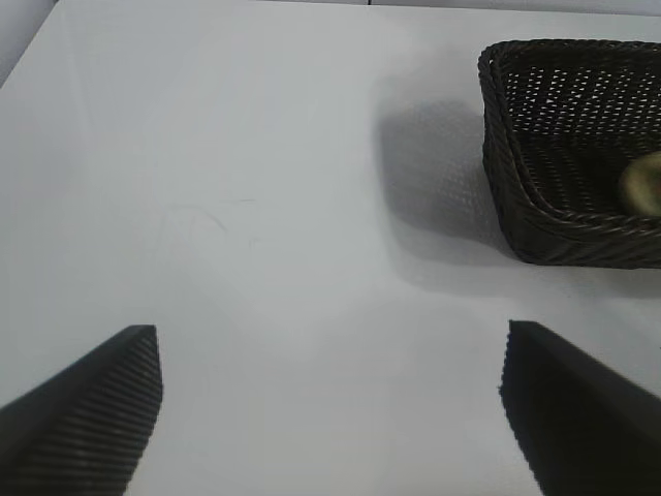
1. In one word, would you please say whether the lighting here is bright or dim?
Bright
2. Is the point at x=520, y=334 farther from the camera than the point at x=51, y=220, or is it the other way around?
point at x=51, y=220
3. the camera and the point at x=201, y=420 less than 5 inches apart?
no
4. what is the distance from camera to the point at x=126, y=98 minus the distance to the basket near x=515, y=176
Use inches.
4.5
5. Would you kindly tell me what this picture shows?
A dark woven basket with a blurry, rounded tan item inside sits at the right of a mostly empty white surface, with two dark gripper fingers at the bottom.
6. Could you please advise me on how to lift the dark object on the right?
Grip it gently by the rim and keep it level so that nothing inside rolls out.
